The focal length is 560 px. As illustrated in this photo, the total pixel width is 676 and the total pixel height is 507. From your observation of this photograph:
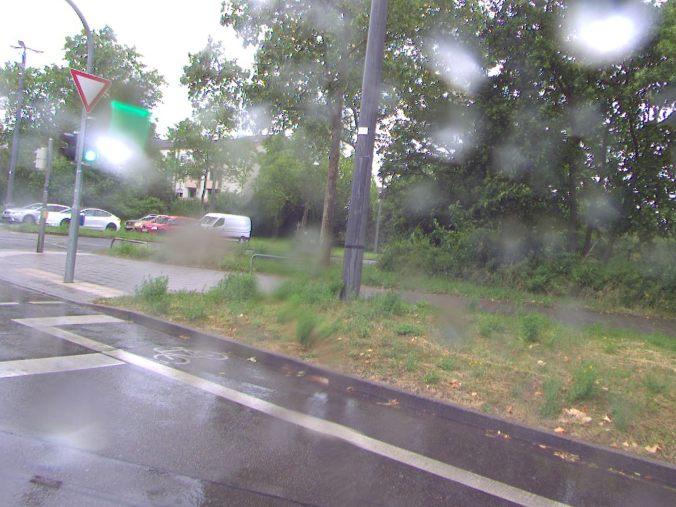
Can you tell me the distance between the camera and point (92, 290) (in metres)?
10.8

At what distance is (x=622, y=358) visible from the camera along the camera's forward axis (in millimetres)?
7087

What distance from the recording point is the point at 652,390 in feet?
19.4

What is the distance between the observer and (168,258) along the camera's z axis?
57.1 feet

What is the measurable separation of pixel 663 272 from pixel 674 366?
8.18 metres

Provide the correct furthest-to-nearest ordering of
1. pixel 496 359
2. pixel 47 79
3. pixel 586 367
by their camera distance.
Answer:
pixel 47 79 > pixel 496 359 > pixel 586 367

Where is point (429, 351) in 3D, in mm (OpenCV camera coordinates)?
(1180, 1202, 7115)

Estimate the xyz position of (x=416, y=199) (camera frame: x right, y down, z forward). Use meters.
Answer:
(4.17, -2.73, 29.12)

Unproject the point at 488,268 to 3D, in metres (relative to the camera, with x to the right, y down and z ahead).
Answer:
(4.73, 0.46, 17.26)

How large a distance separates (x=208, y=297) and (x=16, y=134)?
34427 mm

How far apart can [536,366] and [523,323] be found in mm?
1252

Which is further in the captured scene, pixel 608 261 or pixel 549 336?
pixel 608 261

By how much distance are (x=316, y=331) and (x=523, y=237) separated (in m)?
13.4

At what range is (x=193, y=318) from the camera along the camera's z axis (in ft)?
27.1

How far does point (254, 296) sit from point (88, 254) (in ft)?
38.8

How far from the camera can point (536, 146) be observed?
1652 centimetres

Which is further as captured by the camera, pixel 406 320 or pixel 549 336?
pixel 406 320

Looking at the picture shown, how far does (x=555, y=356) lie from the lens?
23.1 feet

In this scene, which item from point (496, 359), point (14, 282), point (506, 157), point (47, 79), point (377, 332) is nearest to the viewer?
point (496, 359)

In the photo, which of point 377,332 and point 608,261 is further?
point 608,261

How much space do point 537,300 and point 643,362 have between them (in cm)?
703

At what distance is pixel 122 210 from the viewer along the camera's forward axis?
66933 millimetres

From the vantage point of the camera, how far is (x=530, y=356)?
697cm
